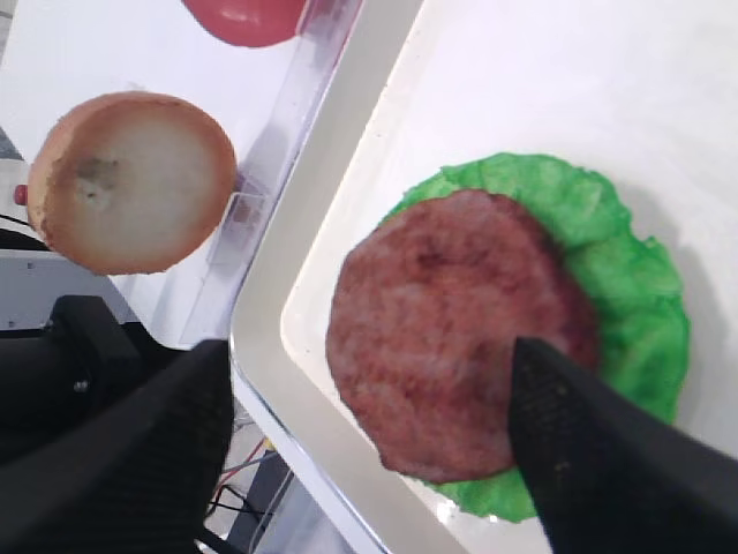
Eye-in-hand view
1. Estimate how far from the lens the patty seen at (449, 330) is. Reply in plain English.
Approximately 168 mm.
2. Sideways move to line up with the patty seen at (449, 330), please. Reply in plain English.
Probably 24 mm right.
